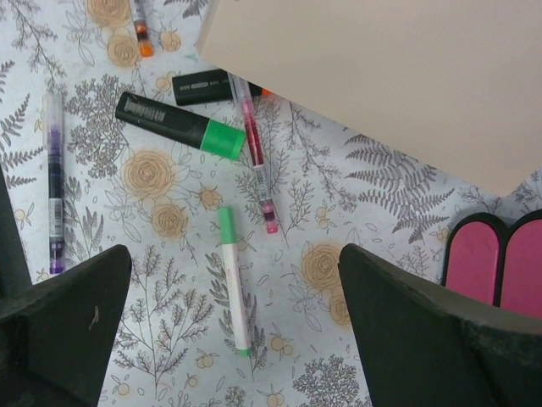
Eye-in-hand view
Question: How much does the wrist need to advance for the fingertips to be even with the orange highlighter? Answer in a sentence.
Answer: The approach depth from the fingertips to the orange highlighter is about 21.4cm.

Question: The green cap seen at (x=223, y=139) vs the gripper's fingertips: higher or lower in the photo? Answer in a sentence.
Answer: In the photo, the green cap seen at (x=223, y=139) appears higher than the gripper's fingertips.

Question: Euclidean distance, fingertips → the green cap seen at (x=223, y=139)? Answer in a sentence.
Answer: The gap between the jaw tips and the green cap seen at (x=223, y=139) is about 16.6cm.

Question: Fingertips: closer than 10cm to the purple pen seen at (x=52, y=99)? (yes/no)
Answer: no

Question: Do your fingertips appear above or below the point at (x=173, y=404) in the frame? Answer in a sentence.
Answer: In the frame, the fingertips are above the point at (x=173, y=404).

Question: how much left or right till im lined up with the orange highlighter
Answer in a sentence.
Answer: The side-to-side move that centers the gripper on the orange highlighter is 7.4cm to the left.

